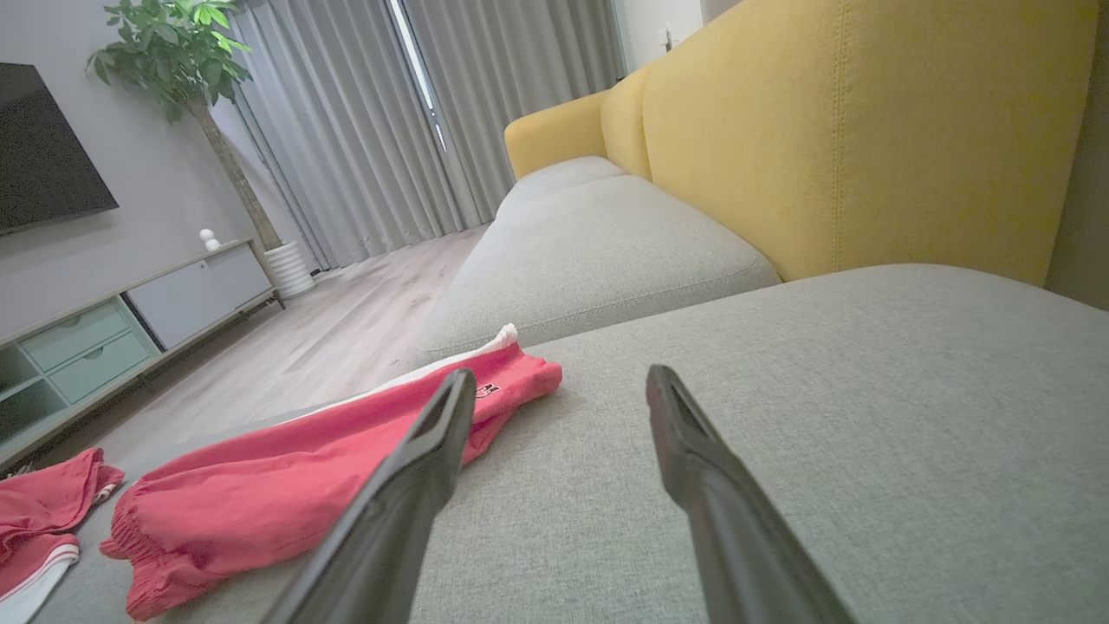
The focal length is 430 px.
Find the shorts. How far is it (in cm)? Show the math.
Location: (287, 484)
Opposite edges: (116, 558), (560, 368)
Size in pixels = sqrt((560 - 116)^2 + (558 - 368)^2) = 483 px
Physical size: about 30.6 cm
Distance = focal length * physical size / size in pixels = 430 * 30.6 / 483 = 27.2 cm
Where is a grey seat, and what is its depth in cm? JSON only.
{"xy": [865, 417], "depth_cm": 23.2}
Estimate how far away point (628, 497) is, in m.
0.224
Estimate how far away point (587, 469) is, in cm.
25.0
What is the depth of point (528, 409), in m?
0.322
